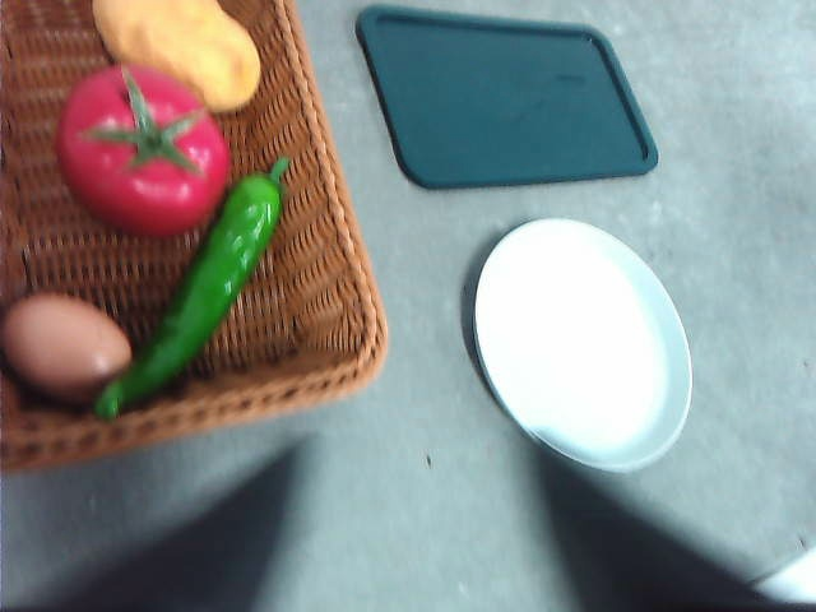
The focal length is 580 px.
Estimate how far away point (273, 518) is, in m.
0.092
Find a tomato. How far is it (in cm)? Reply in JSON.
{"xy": [140, 152], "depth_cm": 27.8}
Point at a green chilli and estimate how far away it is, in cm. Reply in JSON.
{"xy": [204, 292], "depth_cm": 31.0}
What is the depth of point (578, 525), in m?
0.084
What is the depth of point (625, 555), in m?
0.076
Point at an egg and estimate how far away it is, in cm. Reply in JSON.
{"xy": [61, 344], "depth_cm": 26.3}
